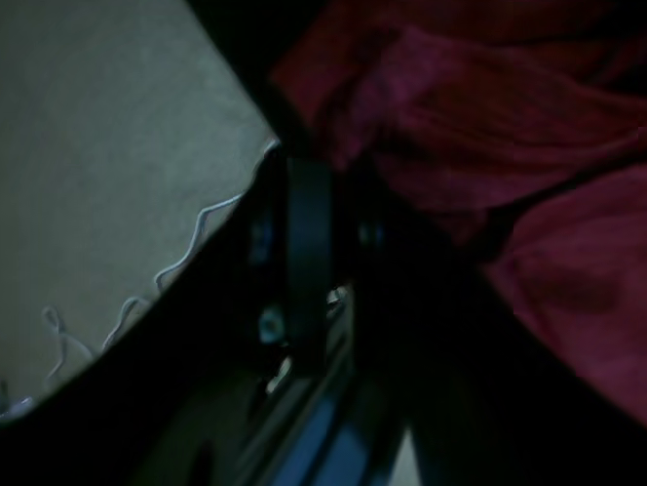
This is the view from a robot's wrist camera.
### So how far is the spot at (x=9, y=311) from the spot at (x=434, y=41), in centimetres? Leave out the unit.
166.0

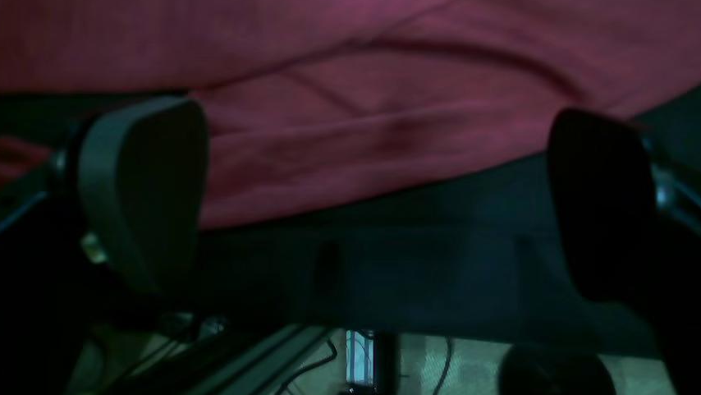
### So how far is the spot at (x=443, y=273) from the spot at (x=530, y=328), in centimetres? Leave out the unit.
5.0

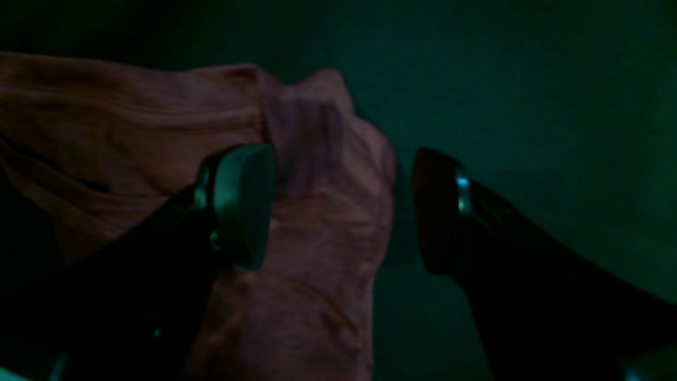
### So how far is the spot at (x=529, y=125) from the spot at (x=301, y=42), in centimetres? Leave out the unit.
13.8

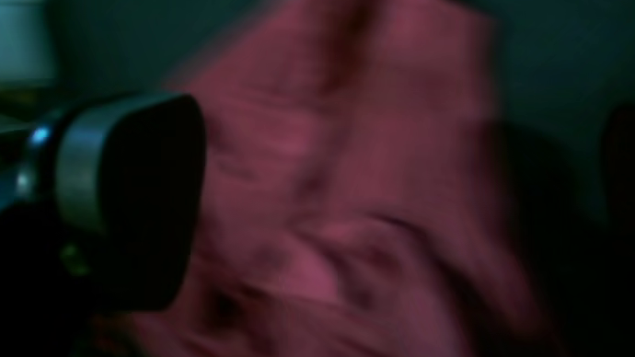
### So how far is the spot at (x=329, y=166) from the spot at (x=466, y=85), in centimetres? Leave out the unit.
8.9

